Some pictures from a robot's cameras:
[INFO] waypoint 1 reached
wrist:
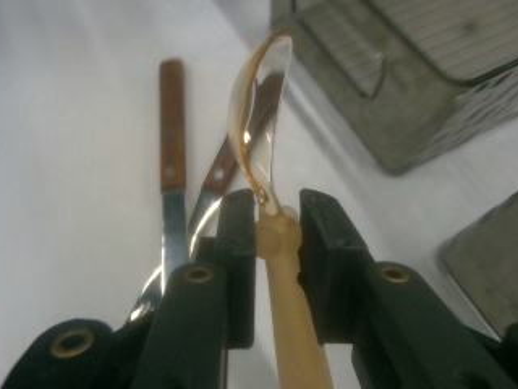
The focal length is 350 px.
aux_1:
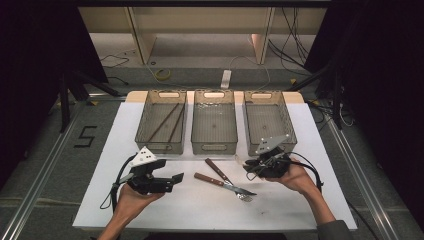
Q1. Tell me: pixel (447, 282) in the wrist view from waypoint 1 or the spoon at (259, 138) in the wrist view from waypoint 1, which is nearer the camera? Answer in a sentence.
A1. Between pixel (447, 282) in the wrist view from waypoint 1 and the spoon at (259, 138) in the wrist view from waypoint 1, the one more in the foreground is the spoon at (259, 138) in the wrist view from waypoint 1.

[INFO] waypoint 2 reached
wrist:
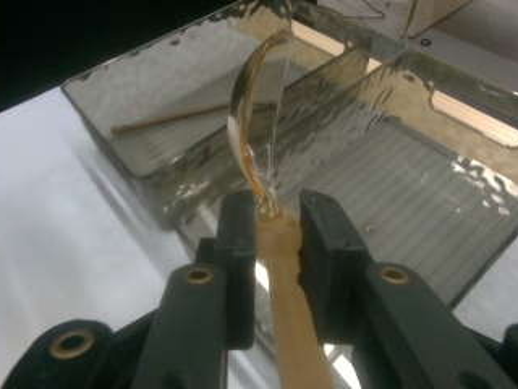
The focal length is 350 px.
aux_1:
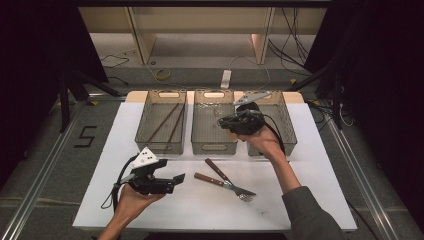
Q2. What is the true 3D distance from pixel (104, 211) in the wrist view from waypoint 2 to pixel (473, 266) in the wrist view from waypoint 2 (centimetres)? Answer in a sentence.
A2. The actual distance between pixel (104, 211) in the wrist view from waypoint 2 and pixel (473, 266) in the wrist view from waypoint 2 is close to 31.1cm.

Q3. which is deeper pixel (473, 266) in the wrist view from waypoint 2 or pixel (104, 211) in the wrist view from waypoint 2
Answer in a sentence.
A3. Checking pixel (473, 266) in the wrist view from waypoint 2 against pixel (104, 211) in the wrist view from waypoint 2, the farther from the camera turns out to be pixel (104, 211) in the wrist view from waypoint 2.

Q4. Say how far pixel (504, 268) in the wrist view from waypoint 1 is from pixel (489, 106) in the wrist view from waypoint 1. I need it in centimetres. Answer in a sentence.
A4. The actual distance between pixel (504, 268) in the wrist view from waypoint 1 and pixel (489, 106) in the wrist view from waypoint 1 is close to 7.9cm.

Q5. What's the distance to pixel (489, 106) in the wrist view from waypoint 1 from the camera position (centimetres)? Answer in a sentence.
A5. Looking through the camera, pixel (489, 106) in the wrist view from waypoint 1 is about 17.5cm away.

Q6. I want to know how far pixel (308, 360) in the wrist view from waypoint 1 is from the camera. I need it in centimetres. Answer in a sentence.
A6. Pixel (308, 360) in the wrist view from waypoint 1 is at a depth of 6.8cm.

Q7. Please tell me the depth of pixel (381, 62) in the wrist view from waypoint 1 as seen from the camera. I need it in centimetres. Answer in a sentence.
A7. The distance from the camera to pixel (381, 62) in the wrist view from waypoint 1 is 16.9cm.

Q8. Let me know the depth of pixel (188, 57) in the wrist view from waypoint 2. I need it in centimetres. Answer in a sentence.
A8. Measured from the camera, pixel (188, 57) in the wrist view from waypoint 2 is 38.5cm away.

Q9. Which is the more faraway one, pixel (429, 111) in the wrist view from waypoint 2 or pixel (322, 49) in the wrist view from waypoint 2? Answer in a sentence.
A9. Of the pair pixel (429, 111) in the wrist view from waypoint 2 and pixel (322, 49) in the wrist view from waypoint 2, the one farther out is pixel (322, 49) in the wrist view from waypoint 2.

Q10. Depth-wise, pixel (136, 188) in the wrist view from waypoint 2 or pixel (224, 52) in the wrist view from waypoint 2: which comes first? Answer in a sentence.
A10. Out of pixel (136, 188) in the wrist view from waypoint 2 and pixel (224, 52) in the wrist view from waypoint 2, closest to the camera is pixel (136, 188) in the wrist view from waypoint 2.

